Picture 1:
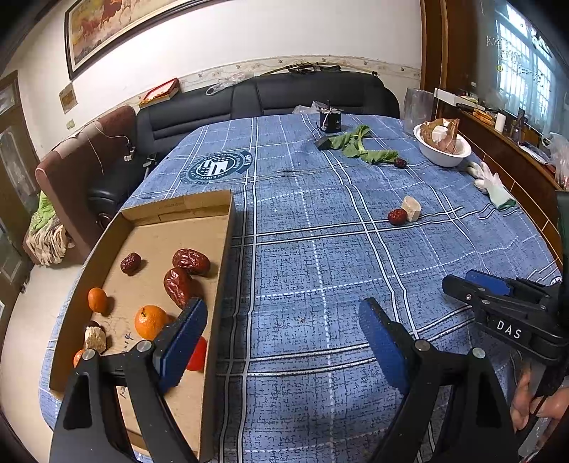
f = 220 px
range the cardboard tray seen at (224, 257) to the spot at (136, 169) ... 138.5 centimeters.
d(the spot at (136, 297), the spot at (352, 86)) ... 144.0 centimeters.
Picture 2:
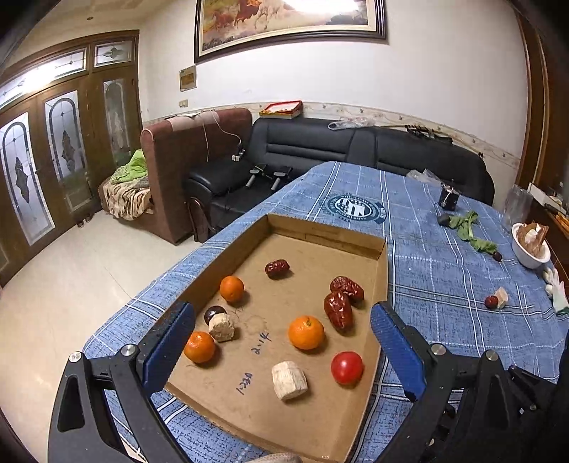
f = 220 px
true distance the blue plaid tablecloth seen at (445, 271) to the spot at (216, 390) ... 36.5 centimeters.
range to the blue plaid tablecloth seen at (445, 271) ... 29.0 centimeters.
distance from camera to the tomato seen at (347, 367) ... 16.0 centimeters.
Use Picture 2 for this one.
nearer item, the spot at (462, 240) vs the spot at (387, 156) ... The spot at (462, 240).
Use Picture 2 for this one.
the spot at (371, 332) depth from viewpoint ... 20.8 centimeters.
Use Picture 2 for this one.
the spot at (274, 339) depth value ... 21.1 centimeters.
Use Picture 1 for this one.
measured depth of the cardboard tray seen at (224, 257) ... 20.7 centimeters.
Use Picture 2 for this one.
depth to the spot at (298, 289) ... 27.1 centimeters.
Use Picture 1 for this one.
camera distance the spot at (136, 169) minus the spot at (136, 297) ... 93.7 centimeters.
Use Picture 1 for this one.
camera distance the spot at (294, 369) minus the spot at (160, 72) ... -94.4 centimeters.
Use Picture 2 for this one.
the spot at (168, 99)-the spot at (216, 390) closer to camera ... The spot at (216, 390).
